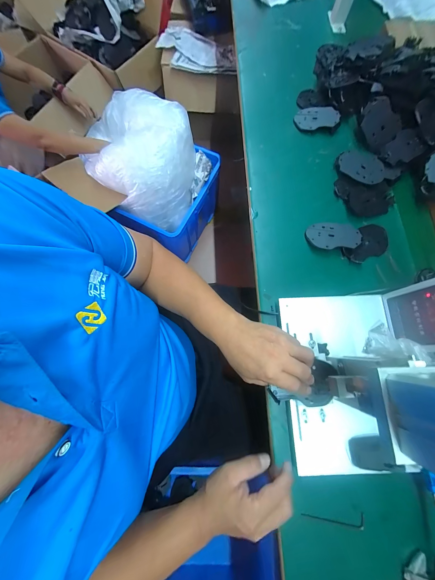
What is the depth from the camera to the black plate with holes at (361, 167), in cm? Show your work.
Opposite edges: (339, 156), (385, 177)
Real size parallel to the image plane: about 12.3 cm
Apparent size = sqrt((385 - 339)^2 + (177 - 156)^2) = 51 px
Focal length: about 220 px
Distance = focal length * real size / apparent size = 220 * 12.3 / 51 = 53.1 cm
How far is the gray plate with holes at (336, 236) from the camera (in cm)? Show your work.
Opposite edges: (304, 236), (362, 236)
Real size parallel to the image plane: about 12.8 cm
Apparent size = 362 - 304 = 58 px
Distance = focal length * real size / apparent size = 220 * 12.8 / 58 = 48.6 cm
